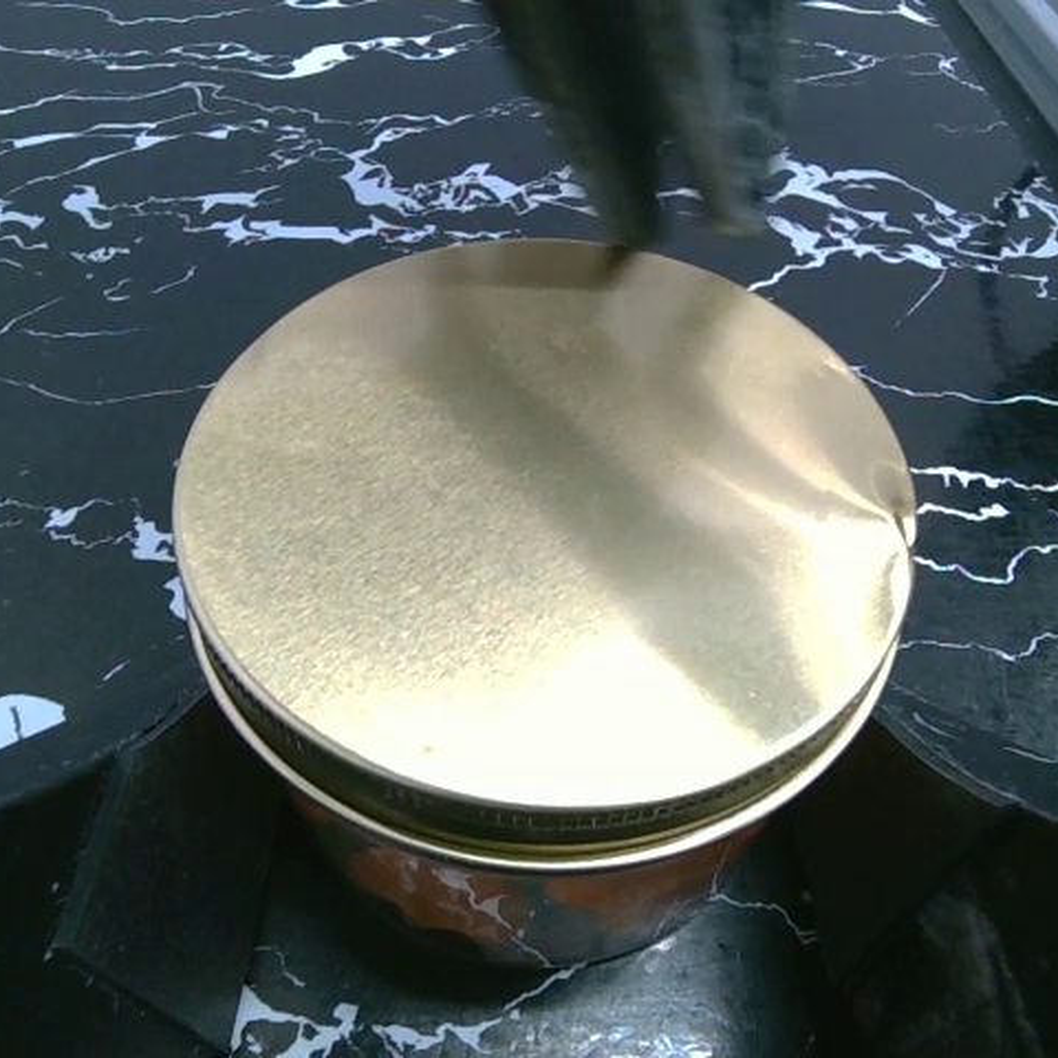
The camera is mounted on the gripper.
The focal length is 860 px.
need width of the gold lid
No need to be exact.
I'd put it at 8 cm.
